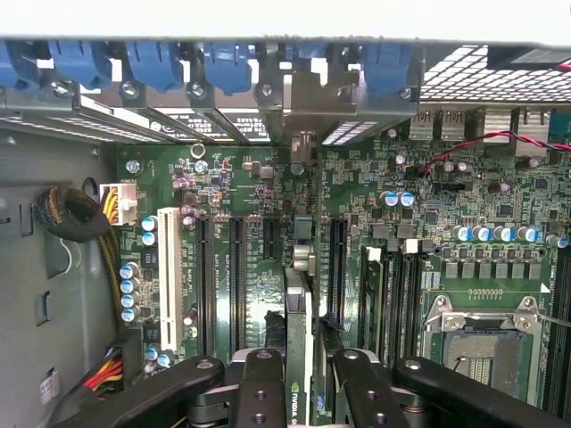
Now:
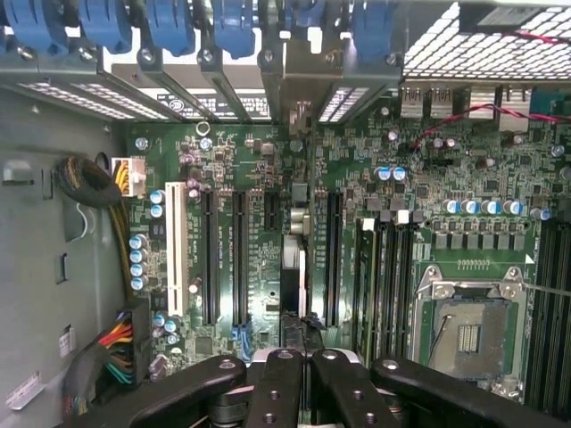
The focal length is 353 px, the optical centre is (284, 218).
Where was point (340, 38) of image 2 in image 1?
[348, 70]
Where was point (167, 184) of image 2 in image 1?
[159, 211]
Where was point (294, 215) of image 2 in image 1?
[298, 252]
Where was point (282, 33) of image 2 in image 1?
[282, 64]
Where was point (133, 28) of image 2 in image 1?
[112, 60]
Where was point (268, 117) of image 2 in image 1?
[268, 138]
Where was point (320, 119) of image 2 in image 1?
[323, 143]
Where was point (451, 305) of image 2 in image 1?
[462, 337]
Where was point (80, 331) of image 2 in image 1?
[65, 373]
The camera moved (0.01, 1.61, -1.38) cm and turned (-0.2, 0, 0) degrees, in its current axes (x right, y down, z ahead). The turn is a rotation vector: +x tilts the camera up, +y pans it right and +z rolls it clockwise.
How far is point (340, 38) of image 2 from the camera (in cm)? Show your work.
Match in image 1: (348, 70)
Lens distortion: small
With the camera's turn undone = (348, 70) rotated by (0.2, 0, 0) degrees = (348, 69)
Disparity in y = 69 - 38 = 31 px
Pixels from centre = 69 - 218 = -149 px
Depth = (focal length * move down - pixels from centre * move ahead) / disparity = (353 * 1.61 - (-149) * (-1.38)) / 31 = (568.33 - 205.62) / 31 = 362.71 / 31 = 11.7 cm
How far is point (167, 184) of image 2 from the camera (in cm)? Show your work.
Match in image 1: (159, 211)
Lens distortion: small
With the camera's turn undone = (159, 211) rotated by (0.2, 0, 0) degrees = (159, 210)
Disparity in y = 210 - 184 = 26 px
Pixels from centre = 210 - 218 = -8 px
Depth = (focal length * move down - pixels from centre * move ahead) / disparity = (353 * 1.61 - (-8) * (-1.38)) / 26 = (568.33 - 11.04) / 26 = 557.29 / 26 = 21.4 cm
